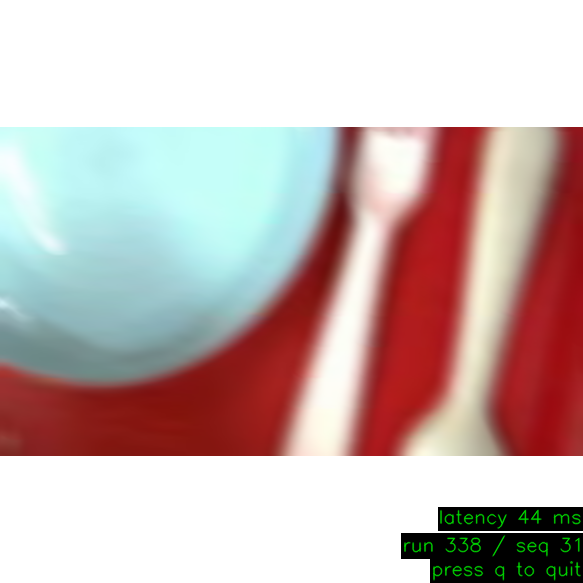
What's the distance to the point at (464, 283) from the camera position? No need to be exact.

23 cm.

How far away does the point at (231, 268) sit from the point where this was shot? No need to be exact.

I'd estimate 24 cm.

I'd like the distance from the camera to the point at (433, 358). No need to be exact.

Close to 23 cm.

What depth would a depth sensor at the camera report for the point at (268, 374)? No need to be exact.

Maybe 24 cm.

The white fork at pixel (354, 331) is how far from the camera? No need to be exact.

Approximately 23 cm.

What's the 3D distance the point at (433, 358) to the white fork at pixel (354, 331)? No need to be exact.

I get 3 cm.

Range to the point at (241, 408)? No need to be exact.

Depth: 24 cm.

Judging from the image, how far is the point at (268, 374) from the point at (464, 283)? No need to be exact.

Somewhere around 8 cm.

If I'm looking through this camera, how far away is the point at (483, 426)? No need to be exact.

It's roughly 23 cm from the lens.

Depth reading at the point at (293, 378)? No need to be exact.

24 cm, roughly.

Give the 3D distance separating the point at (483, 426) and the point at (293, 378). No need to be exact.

Close to 7 cm.

